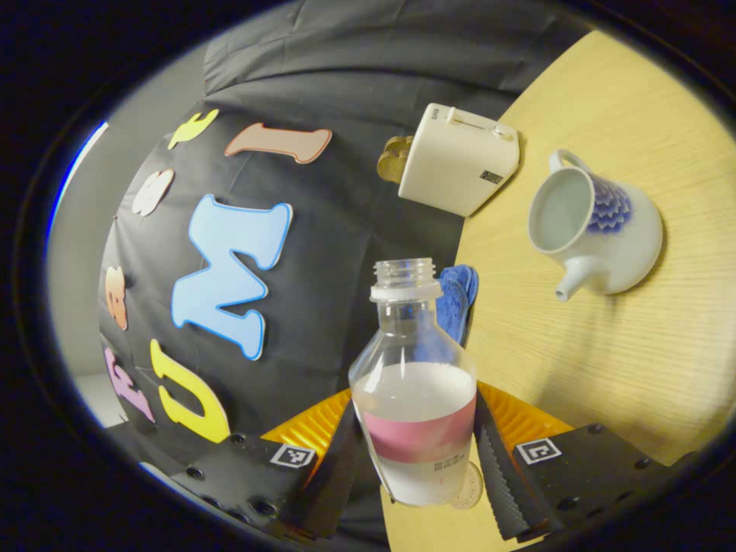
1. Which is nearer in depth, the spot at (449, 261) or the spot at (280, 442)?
The spot at (280, 442)
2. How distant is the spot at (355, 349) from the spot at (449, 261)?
29.5 cm
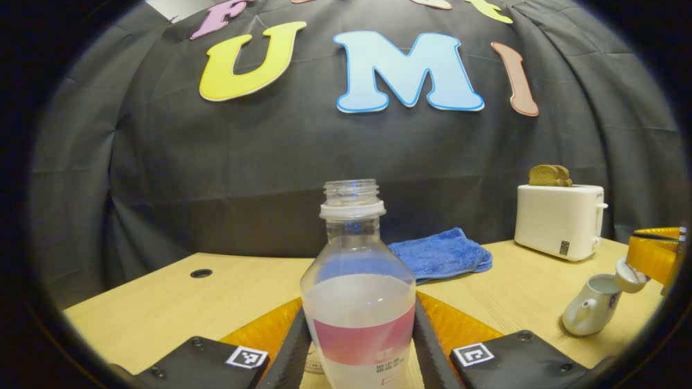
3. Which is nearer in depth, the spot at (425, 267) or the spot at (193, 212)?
The spot at (425, 267)
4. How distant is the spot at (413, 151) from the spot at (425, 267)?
29.1 cm
